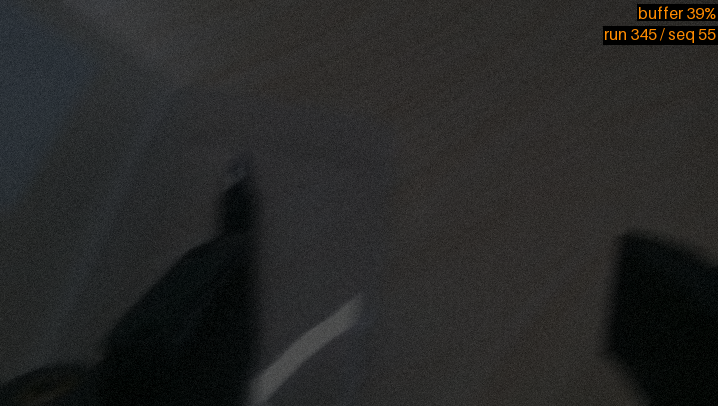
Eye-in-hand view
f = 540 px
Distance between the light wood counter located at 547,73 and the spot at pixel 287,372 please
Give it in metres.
0.175
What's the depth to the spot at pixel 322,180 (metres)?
0.189
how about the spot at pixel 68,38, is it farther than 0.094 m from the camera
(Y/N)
Y.
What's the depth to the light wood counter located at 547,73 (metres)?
0.242
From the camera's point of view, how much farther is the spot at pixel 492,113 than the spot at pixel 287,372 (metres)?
0.073
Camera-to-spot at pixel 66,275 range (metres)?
0.137
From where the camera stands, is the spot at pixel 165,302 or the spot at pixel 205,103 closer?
spot at pixel 165,302
